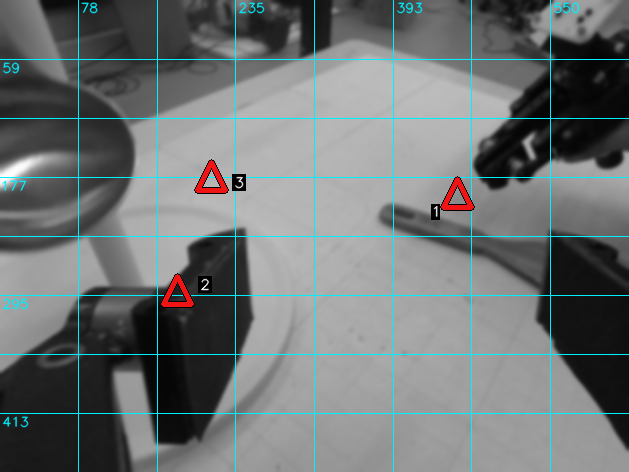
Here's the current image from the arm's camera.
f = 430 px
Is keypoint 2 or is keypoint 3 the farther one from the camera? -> Keypoint 3.
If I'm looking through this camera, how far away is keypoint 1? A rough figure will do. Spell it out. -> Forty-one centimetres.
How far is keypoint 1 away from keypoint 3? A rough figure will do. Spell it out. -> Twenty-four centimetres.
